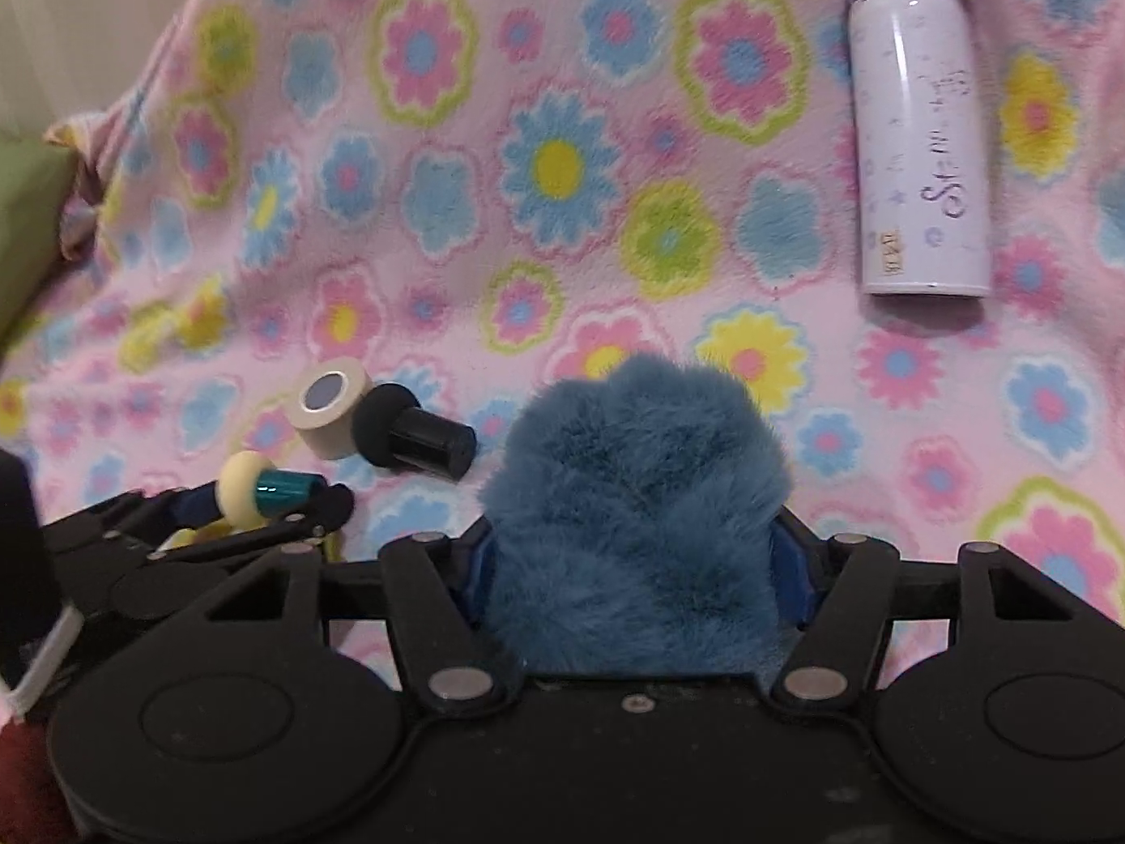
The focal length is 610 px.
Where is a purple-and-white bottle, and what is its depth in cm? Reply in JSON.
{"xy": [920, 148], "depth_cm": 23.2}
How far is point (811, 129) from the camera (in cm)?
27.5
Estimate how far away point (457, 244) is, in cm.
30.7
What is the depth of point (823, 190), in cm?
28.3
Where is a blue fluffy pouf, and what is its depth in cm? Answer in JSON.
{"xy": [632, 503], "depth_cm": 12.5}
